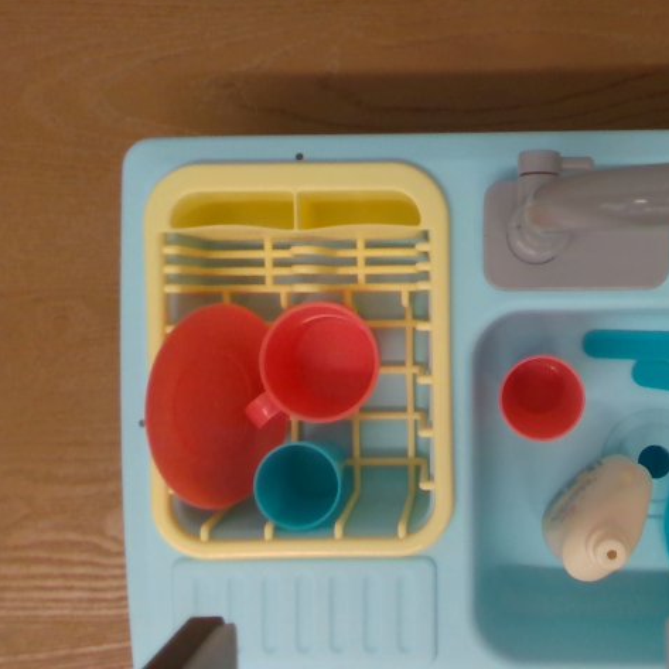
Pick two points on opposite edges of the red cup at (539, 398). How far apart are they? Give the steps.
Real size ≈ 4.3 cm
Opposite edges: (499, 398), (584, 398)
Size in pixels = 584 − 499 = 85 px
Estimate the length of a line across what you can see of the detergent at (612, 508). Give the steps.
Real size ≈ 6.1 cm
Opposite edges: (557, 558), (650, 476)
Size in pixels = √((650 − 557)² + (558 − 476)²) = 124 px
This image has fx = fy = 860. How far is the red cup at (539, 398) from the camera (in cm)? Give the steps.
Depth = focal length × real size / size in pixels = 860 × 4.3 / 85 = 43.5 cm
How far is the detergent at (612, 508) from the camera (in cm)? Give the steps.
Depth = focal length × real size / size in pixels = 860 × 6.1 / 124 = 42.3 cm
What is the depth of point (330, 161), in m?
0.399
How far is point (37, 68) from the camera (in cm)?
51.4
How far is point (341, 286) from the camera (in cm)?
43.7
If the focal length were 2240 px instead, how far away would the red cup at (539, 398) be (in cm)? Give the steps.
Depth = focal length × real size / size in pixels = 2240 × 4.3 / 85 = 113.3 cm
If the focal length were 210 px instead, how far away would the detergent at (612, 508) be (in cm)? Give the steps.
Depth = focal length × real size / size in pixels = 210 × 6.1 / 124 = 10.3 cm
